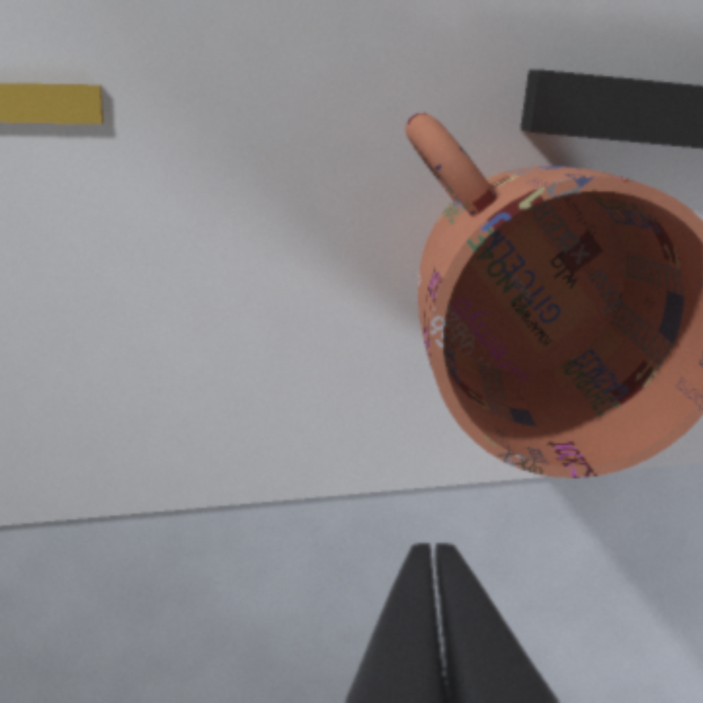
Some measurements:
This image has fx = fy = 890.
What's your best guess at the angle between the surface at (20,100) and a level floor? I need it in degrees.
0 degrees.

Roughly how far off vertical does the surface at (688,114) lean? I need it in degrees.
90 degrees.

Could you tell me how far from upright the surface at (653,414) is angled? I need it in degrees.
1 degree.

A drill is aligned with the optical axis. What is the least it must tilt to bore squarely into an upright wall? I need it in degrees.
73 degrees.

